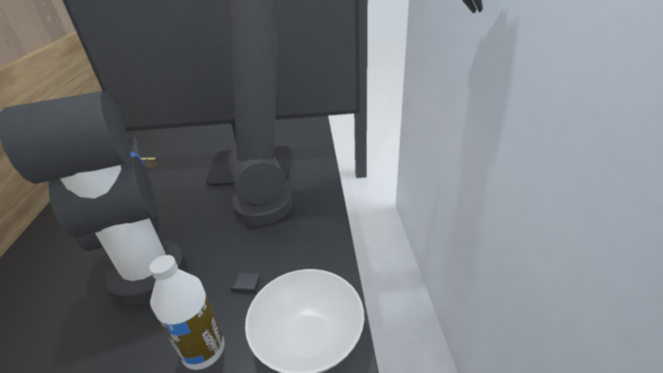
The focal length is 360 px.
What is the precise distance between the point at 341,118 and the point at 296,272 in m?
2.387

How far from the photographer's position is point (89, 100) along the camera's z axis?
47.7 centimetres

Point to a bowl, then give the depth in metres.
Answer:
(305, 322), 0.595 metres

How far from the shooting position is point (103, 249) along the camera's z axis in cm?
76.6

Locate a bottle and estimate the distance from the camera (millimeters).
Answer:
(185,314), 473 millimeters

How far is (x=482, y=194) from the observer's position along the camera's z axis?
0.920 m

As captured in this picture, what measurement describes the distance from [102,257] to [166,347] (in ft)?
0.963

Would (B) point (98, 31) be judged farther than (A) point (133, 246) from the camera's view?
Yes

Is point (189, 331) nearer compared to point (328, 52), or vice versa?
point (189, 331)

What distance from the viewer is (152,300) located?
47.5 cm

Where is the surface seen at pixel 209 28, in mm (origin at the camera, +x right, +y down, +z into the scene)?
(-267, -346, 789)

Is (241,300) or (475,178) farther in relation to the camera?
(475,178)

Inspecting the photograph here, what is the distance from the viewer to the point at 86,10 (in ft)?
2.472

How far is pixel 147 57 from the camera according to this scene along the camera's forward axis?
81.5 centimetres

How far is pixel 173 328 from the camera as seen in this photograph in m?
0.482

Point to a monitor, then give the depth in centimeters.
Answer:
[193,63], 83.0 centimeters

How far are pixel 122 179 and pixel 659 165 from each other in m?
0.726

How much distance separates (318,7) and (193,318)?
656 millimetres

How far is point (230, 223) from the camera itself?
814 millimetres

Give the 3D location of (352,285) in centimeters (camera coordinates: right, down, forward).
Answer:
(3.8, 18.0, 65.6)
